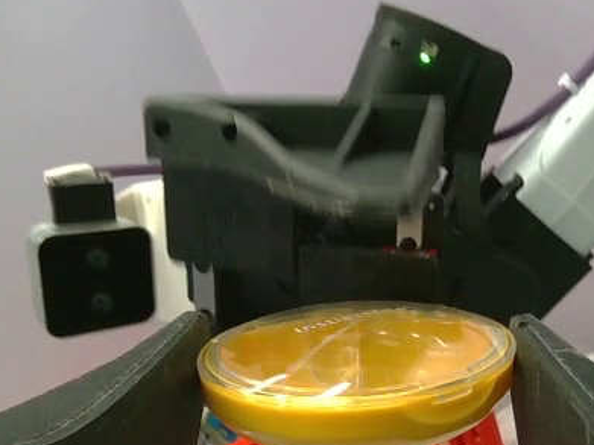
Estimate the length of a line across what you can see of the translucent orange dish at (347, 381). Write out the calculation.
Physical span ≈ 6.4 cm
Opposite edges: (202, 381), (509, 381)
Apparent span = 509 - 202 = 307 px
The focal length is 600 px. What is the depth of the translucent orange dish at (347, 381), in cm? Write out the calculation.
Distance = focal length · physical span / apparent span = 600 · 6.4 / 307 = 12.5 cm
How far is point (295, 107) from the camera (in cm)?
19.3
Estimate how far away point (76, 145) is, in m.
0.755
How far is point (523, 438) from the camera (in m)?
0.132
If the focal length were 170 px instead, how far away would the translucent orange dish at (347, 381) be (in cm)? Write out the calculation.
Distance = focal length · physical span / apparent span = 170 · 6.4 / 307 = 3.5 cm
